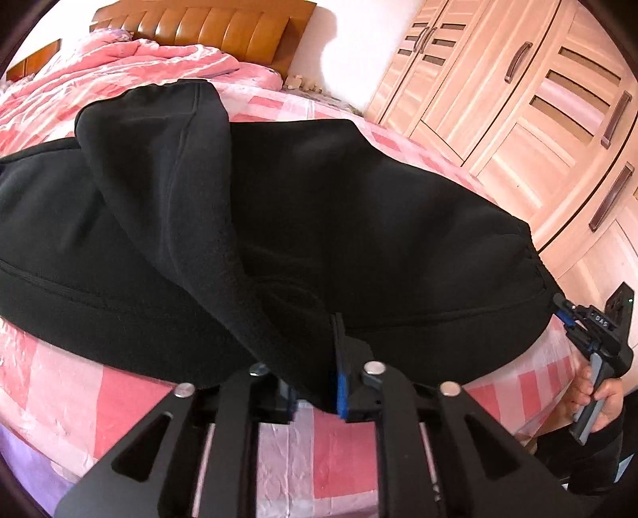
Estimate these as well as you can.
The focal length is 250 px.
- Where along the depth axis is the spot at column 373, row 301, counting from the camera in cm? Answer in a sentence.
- Its depth is about 16.1 cm.
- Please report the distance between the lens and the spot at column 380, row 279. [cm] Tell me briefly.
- Somewhere near 17.2 cm.
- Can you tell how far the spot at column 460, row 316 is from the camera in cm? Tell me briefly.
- Roughly 17.3 cm from the viewpoint.
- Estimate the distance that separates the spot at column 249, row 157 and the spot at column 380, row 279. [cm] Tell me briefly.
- approx 15.1 cm
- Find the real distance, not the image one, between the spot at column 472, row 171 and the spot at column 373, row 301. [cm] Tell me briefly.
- Roughly 72.9 cm in a straight line.
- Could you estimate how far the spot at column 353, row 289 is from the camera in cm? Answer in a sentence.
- I'd say 16.1 cm.
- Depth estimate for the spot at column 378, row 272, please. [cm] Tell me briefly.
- About 17.5 cm.
